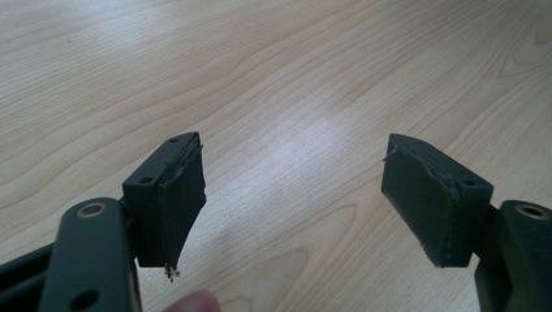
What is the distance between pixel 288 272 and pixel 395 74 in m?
0.167

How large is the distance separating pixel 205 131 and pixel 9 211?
0.348 feet

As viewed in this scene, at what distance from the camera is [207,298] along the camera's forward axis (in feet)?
0.436

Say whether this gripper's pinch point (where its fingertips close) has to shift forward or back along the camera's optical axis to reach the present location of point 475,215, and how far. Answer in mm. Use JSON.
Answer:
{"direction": "back", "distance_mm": 33}

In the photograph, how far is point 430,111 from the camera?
0.205 meters

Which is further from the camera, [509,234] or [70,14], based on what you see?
[70,14]

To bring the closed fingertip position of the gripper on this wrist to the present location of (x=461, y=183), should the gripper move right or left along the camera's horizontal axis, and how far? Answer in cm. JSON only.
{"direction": "right", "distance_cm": 4.4}

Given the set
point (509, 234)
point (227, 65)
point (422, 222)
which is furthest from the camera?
point (227, 65)

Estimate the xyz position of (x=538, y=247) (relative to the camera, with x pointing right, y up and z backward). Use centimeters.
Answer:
(5.4, -1.9, -5.8)

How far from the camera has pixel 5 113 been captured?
6.55 inches

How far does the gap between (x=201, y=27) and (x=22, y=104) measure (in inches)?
4.98

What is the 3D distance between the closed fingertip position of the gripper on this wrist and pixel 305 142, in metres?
0.075

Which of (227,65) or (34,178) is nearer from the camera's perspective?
(34,178)

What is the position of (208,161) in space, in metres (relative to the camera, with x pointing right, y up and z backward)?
(-0.040, -0.003, -0.167)

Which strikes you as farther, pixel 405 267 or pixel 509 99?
pixel 509 99

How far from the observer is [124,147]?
165 mm

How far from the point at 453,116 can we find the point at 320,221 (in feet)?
0.435

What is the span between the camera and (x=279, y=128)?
0.603ft

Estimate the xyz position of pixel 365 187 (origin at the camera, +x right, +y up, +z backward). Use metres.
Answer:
(0.054, -0.019, -0.171)

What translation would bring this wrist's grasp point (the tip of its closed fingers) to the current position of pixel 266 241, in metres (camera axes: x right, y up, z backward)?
(-0.010, -0.050, -0.043)

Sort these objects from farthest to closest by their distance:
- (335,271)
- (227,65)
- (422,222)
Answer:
(227,65), (335,271), (422,222)

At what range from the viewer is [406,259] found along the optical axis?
0.154 metres

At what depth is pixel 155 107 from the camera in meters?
0.180

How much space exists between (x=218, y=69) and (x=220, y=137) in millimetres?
56

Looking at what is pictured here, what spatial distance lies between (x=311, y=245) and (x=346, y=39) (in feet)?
0.552

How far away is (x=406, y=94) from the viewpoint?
0.210 meters

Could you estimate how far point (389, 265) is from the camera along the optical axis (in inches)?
5.97
